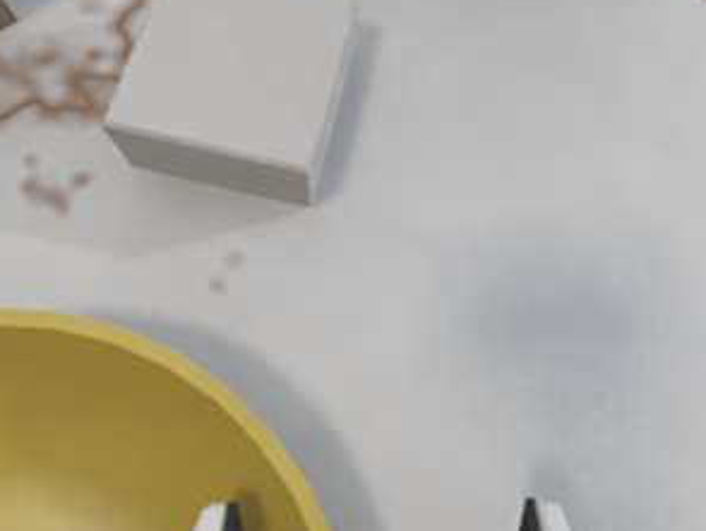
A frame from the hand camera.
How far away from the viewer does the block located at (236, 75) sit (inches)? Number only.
5
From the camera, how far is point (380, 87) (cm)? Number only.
17
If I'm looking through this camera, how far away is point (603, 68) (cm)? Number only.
17
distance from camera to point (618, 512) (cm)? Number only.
14
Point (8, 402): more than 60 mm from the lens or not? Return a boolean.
true
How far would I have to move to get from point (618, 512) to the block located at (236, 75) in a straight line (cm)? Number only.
12
